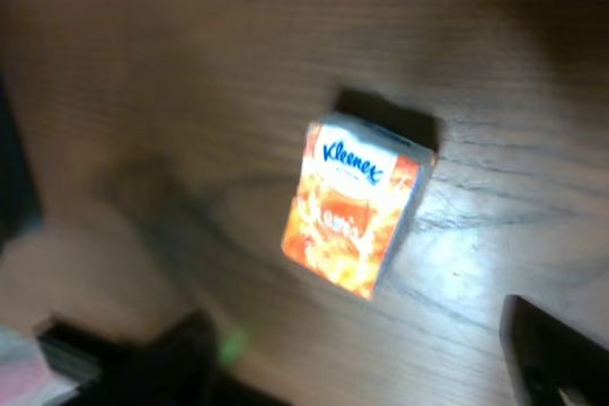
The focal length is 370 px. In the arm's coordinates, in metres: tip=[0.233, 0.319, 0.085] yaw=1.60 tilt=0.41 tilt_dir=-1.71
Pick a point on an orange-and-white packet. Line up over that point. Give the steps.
Orange-and-white packet: pixel (367, 168)
Going straight down, the gripper lands at: (429, 209)
Error right in the picture ≈ -0.021 m
Error up in the picture ≈ 0.026 m
Picture right, in the arm's axes = (cos(yaw), sin(yaw)) = (cos(1.60), sin(1.60)) = (-0.029, 1.000)
Picture up, in the arm's axes = (-sin(yaw), cos(yaw)) = (-1.000, -0.029)
Move = error right × picture right + error up × picture up = -0.021 × (-0.029, 1.000) + 0.026 × (-1.000, -0.029) = (-0.025, -0.022) m
Target = tip + move = (0.233, 0.319) + (-0.025, -0.022) = (0.208, 0.297) m
Length of the move = √((-0.025)² + (-0.022)²) = 0.033 m
Lined up already (within 0.02 m)? 0.033 ≥ 0.02, so no
